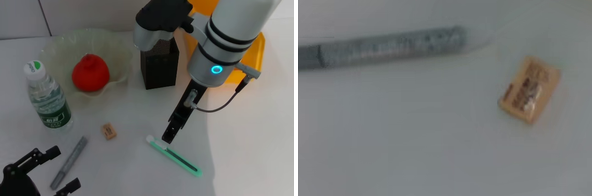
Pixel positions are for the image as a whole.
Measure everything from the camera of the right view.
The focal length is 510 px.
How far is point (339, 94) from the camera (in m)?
0.299
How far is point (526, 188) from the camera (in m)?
0.277
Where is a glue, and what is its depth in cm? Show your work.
Pixel: (371, 49)
Opposite edges: (377, 37), (380, 62)
Span in the image = √((380 - 377)² + (62 - 37)²) = 25 px
Actual span ≈ 1.4 cm
Distance from the camera = focal length × actual span / span in the image = 510 × 1.4 / 25 = 28.6 cm
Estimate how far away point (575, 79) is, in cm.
28.7
